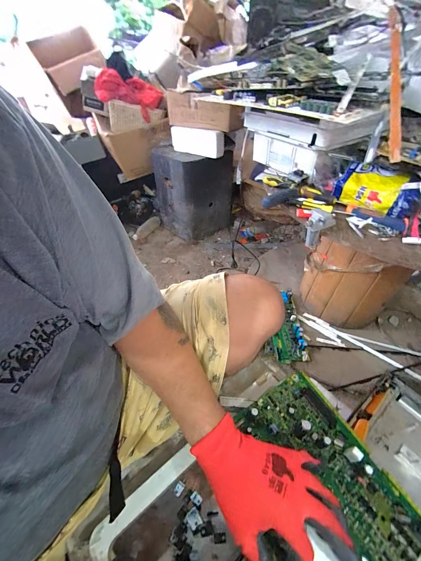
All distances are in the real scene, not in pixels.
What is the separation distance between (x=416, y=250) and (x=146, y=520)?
29.84 inches

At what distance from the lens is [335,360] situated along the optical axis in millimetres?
810

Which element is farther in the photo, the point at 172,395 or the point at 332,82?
the point at 332,82

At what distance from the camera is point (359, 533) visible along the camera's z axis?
0.967ft

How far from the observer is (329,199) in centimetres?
57.6

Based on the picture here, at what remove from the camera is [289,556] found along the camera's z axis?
237 mm

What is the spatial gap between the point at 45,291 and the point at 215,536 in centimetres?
36.9

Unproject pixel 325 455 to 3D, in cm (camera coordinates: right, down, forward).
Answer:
(16.0, 24.3, 34.2)

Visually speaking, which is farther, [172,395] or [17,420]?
[172,395]

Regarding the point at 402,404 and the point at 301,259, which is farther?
the point at 301,259

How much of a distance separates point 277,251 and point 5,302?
117.7 cm

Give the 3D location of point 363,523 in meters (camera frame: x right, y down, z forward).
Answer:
(0.186, 0.296, 0.301)

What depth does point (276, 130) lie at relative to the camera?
2.183 ft

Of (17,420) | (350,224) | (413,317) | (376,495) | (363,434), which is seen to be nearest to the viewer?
(17,420)

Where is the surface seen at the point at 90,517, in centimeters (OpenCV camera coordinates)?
(-16.2, 32.0, 33.3)

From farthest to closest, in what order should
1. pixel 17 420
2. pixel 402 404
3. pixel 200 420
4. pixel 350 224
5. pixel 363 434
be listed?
pixel 350 224 > pixel 402 404 > pixel 363 434 > pixel 200 420 > pixel 17 420

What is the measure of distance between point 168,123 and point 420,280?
1.326m

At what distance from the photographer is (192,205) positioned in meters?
1.202

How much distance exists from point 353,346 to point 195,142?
1.020m

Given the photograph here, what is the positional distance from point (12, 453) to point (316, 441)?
1.179ft

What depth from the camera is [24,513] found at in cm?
21.3

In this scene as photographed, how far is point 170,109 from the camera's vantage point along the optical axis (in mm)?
1084

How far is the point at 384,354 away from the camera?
0.814 meters
